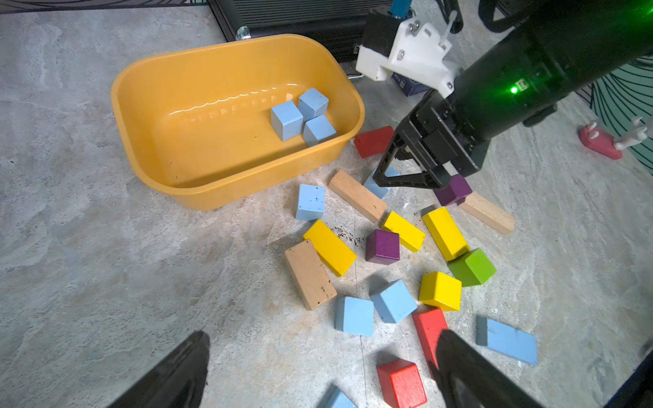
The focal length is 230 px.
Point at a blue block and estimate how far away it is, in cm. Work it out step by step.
Location: (497, 336)
Edges: (502, 353), (512, 327)
Apparent size = sqrt((512 - 502)^2 + (353 - 327)^2) = 28 px
Actual size ≈ 2.9 cm
Distance = focal length * actual size / apparent size = 230 * 2.9 / 28 = 23.8 cm
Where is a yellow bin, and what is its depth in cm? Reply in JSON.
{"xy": [194, 101], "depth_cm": 29.2}
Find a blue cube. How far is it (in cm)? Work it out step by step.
Location: (286, 118)
Edges: (272, 127), (300, 113)
Apparent size = sqrt((300 - 272)^2 + (127 - 113)^2) = 31 px
Actual size ≈ 4.1 cm
Distance = focal length * actual size / apparent size = 230 * 4.1 / 31 = 30.4 cm
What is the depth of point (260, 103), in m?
0.323
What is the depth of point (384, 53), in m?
0.198
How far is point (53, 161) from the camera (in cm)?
24.8
